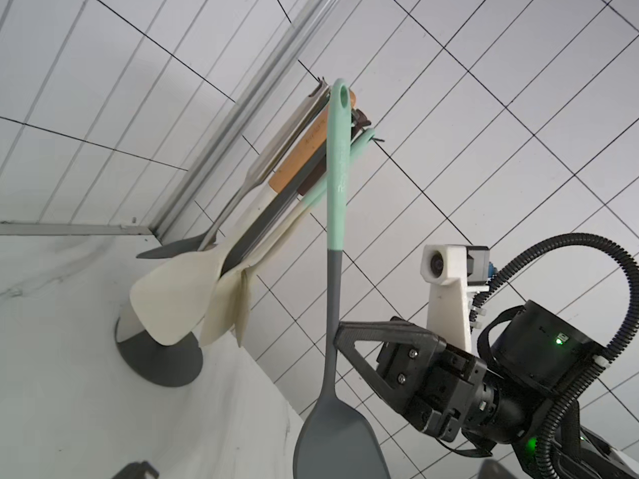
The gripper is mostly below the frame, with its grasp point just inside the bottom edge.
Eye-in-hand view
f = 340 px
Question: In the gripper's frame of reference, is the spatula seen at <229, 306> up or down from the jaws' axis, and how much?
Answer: 14.7 centimetres down.

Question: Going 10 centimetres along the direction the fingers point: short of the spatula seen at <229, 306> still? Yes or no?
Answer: Yes.

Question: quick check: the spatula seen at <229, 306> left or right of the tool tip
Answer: left

